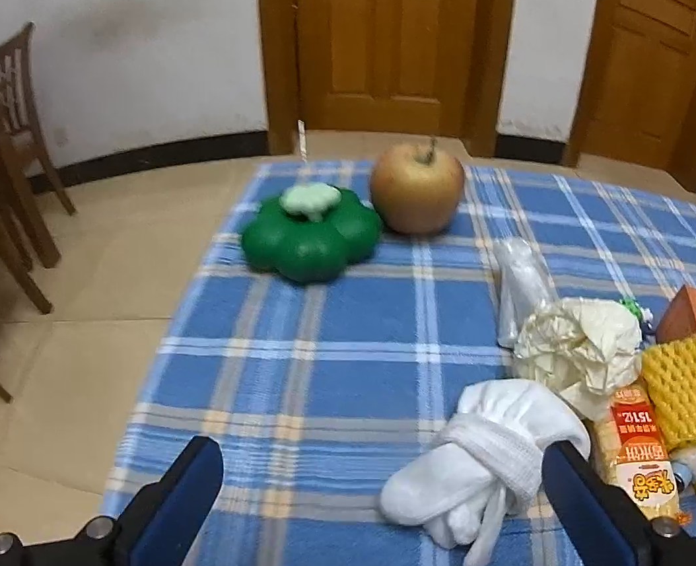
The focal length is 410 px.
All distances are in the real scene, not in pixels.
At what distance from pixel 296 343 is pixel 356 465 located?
7.9 centimetres

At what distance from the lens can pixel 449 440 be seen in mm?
140

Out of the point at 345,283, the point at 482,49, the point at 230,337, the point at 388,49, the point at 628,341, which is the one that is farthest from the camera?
the point at 388,49

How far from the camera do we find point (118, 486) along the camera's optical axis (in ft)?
0.505

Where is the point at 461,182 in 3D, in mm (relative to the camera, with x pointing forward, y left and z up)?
(272, -78, 72)

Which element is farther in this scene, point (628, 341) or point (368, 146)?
point (368, 146)

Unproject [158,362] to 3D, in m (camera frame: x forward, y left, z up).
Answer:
(0.213, 0.110, -0.043)

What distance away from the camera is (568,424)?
0.131 m

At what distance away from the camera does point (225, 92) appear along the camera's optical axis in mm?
1563

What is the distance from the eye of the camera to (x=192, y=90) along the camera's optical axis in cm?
154.4

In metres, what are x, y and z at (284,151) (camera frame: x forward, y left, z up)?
(1.759, 0.293, 0.596)

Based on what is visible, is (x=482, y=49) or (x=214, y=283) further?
(x=482, y=49)

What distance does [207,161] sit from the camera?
1.787m

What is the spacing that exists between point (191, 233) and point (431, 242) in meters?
1.234

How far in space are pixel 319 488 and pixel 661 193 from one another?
221.7cm

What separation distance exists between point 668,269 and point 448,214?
202mm

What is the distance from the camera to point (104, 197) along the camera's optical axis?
164.4cm

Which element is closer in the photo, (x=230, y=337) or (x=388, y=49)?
(x=230, y=337)

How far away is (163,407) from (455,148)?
182.5cm

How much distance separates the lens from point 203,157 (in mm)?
1762

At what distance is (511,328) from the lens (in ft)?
0.683

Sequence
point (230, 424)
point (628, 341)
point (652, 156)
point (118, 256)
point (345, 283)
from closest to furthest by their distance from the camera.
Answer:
point (628, 341), point (230, 424), point (345, 283), point (118, 256), point (652, 156)

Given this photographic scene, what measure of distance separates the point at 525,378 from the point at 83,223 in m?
1.850
